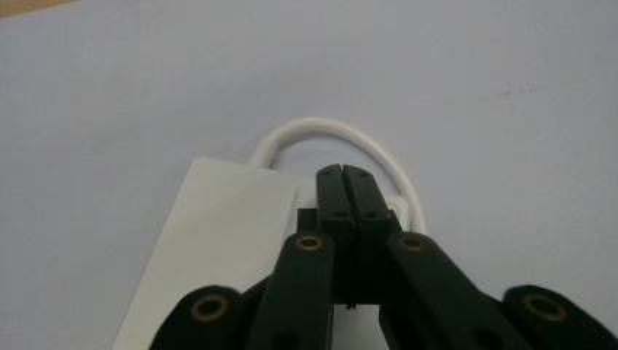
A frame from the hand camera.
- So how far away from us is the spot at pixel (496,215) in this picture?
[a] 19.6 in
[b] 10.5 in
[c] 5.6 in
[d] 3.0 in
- c
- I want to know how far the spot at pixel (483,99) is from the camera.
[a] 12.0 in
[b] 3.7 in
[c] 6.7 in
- c
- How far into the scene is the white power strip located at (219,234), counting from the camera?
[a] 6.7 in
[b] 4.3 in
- b
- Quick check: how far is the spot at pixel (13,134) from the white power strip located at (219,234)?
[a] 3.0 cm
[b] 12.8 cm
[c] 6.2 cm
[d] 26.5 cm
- b
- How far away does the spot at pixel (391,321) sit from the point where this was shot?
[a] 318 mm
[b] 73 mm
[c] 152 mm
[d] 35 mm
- b
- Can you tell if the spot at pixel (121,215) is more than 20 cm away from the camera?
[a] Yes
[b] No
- b
